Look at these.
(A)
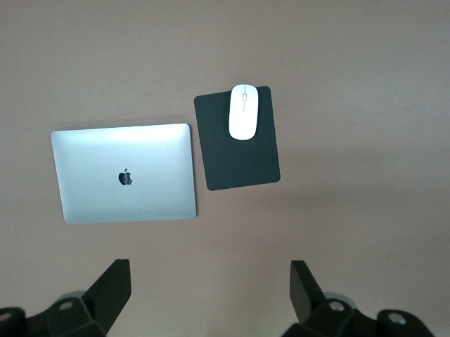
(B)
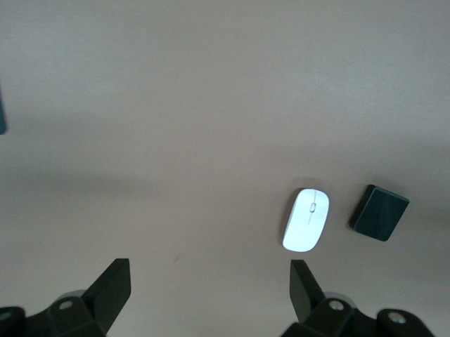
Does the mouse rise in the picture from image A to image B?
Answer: no
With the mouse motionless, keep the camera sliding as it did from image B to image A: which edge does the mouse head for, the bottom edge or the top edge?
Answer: the top edge
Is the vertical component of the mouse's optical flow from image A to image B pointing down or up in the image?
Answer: down
